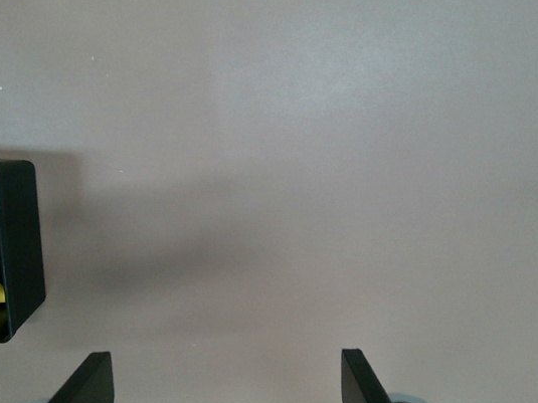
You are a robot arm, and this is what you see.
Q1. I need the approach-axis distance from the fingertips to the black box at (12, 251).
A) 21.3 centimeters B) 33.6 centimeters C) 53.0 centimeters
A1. B) 33.6 centimeters

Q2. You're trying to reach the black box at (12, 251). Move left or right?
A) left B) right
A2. A) left

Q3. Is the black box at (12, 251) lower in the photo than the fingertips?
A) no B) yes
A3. A) no

